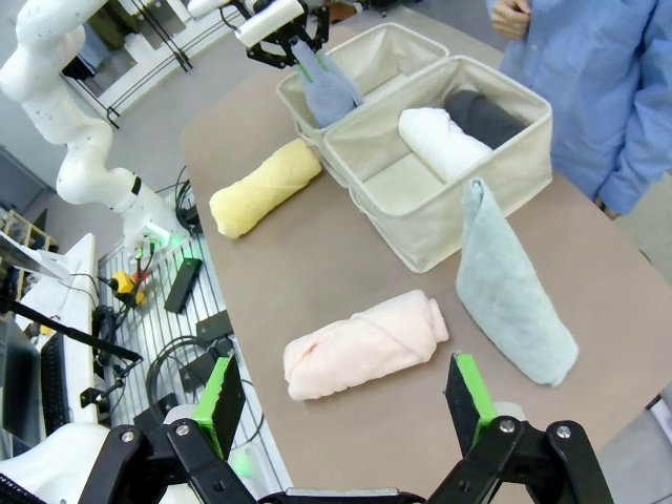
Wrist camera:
Can you tell how far the spot at pixel <185, 235> is from the camera? In millimeters, please. Digits only.
1005

Can you estimate how far the spot at pixel <634, 444> is from the spot at pixel <542, 322>? In millimeters, please. Digits only.
986

what is distance between the spot at pixel <90, 29> and the spot at pixel <329, 381>
In millimeters, please. Digits only.
4032

How far does the camera sit from the spot at pixel <542, 322>? In millimeters, please. Digits only.
382

